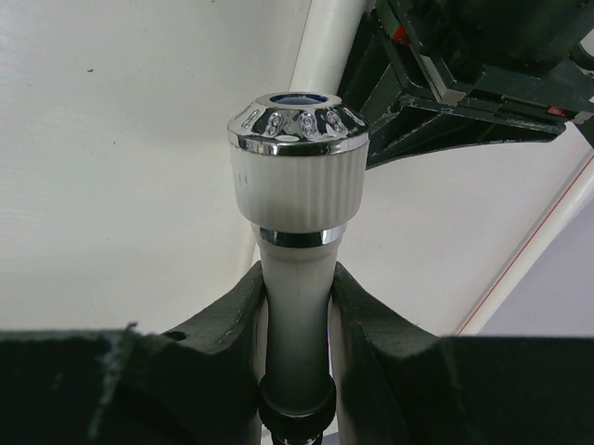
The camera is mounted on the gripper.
- Next, the distance between the spot at pixel column 457, row 247 and the spot at pixel column 238, row 105. Answer in millimetres. Roughly is fine. Reply in plain English.
- Close to 313 millimeters.
- Distance from the spot at pixel column 65, row 146 to the spot at pixel column 225, row 44 in millimetres? Roughly is fine. Reply in plain English.
- It's about 91 millimeters.
- What is the distance between the spot at pixel column 354, row 427 and the spot at pixel column 24, row 83, measured point to point in millimetres? Roughly is fine. Reply in plain English.
- I get 180 millimeters.
